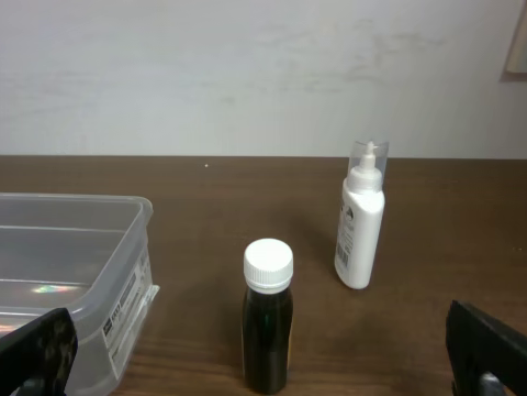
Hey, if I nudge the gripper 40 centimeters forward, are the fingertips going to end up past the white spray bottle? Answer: Yes.
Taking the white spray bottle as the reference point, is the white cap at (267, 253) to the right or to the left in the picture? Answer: Left.
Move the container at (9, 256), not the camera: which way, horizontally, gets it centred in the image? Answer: Right.
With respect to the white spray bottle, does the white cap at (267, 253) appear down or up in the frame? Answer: Down.
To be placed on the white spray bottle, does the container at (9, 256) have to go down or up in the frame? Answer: Up.
